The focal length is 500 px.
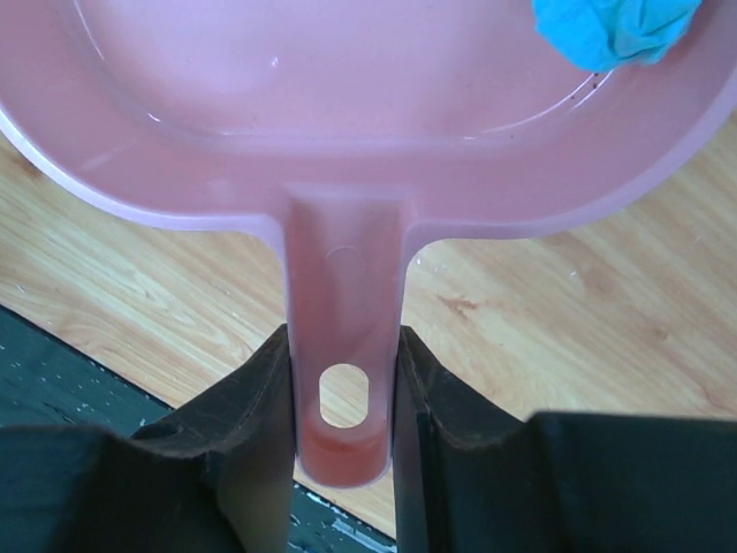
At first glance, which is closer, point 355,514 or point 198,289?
point 198,289

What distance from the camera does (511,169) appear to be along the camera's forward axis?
4.32 inches

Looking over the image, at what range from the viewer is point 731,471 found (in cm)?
3.3

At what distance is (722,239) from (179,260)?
295 mm

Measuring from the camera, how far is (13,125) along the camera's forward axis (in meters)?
0.086

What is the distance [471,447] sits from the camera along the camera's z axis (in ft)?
0.152

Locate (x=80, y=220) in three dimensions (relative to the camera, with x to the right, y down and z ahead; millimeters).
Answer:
(-175, -34, 289)

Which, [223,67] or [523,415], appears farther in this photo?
[523,415]

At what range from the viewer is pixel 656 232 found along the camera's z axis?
0.255 meters

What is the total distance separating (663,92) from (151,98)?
107 millimetres

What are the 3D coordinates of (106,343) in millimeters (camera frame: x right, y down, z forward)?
(-184, 47, 336)

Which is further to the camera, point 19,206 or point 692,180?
point 19,206

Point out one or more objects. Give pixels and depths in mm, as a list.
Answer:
- dustpan (320, 104): 113 mm

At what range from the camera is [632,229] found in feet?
0.840

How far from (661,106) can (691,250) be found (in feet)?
0.644

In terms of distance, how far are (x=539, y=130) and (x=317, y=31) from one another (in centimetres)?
5.4

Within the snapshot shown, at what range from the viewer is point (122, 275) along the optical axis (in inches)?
12.06

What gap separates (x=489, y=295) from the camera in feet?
0.932
